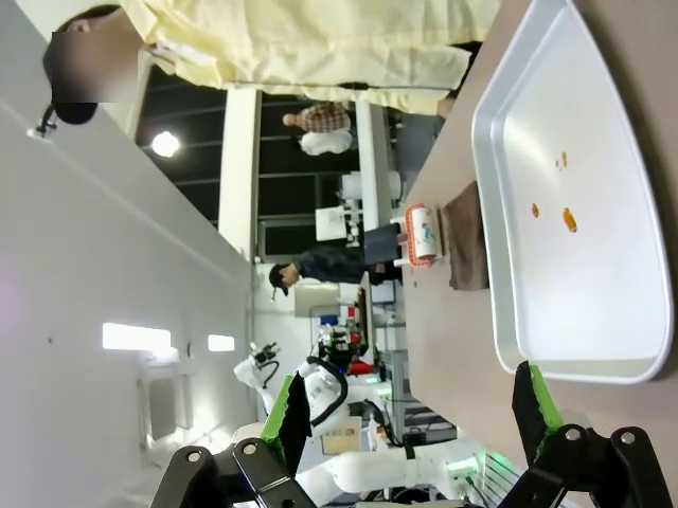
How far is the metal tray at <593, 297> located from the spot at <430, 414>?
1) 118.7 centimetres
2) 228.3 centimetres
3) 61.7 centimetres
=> 2)
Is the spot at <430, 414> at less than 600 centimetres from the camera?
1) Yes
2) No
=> 1)
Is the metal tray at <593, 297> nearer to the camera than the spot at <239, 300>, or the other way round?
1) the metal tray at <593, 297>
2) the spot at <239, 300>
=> 1)
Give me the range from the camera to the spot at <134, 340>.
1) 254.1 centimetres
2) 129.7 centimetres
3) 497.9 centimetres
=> 1)
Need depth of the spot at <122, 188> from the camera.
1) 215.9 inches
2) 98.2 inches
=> 2)
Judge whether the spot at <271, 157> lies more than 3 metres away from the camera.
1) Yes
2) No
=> 1)
